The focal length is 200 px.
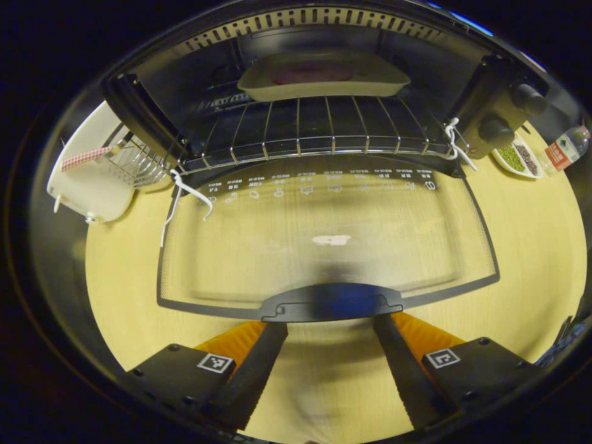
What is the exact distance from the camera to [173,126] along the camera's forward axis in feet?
0.46

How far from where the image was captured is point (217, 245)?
0.18m

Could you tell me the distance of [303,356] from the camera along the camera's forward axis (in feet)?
0.43

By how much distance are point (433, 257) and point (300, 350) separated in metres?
0.15

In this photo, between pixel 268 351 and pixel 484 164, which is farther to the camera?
pixel 484 164

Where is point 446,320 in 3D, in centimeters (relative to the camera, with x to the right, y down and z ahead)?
(13.0, 10.1, 11.6)

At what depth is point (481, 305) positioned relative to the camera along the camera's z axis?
11.0cm

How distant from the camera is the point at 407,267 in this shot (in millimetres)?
142

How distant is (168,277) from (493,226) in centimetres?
37.5

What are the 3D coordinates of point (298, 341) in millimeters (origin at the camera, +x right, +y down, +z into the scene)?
(-2, 111, 136)

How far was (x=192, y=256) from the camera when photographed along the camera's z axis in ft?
0.60

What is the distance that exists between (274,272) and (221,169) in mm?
118

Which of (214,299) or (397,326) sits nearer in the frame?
(397,326)

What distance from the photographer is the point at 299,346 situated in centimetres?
13.4

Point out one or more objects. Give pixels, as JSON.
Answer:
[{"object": "wire rack", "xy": [311, 132]}, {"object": "wooden table", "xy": [533, 247]}, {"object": "electric oven", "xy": [324, 37]}, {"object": "water bottle", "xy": [567, 148]}, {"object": "wire basket", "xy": [135, 164]}, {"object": "white appliance", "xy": [89, 179]}]

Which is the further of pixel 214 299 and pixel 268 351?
pixel 214 299

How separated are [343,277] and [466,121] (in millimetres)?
187

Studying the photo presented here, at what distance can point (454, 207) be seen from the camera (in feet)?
0.50
